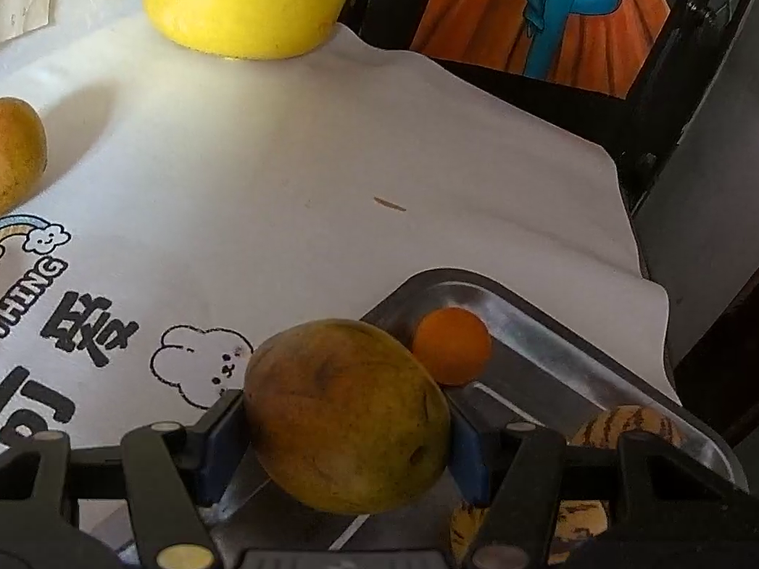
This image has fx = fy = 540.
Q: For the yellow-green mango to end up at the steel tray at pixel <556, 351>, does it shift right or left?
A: Right
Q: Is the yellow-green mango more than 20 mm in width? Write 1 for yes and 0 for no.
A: 1
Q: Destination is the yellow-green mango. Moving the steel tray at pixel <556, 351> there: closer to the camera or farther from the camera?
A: Closer
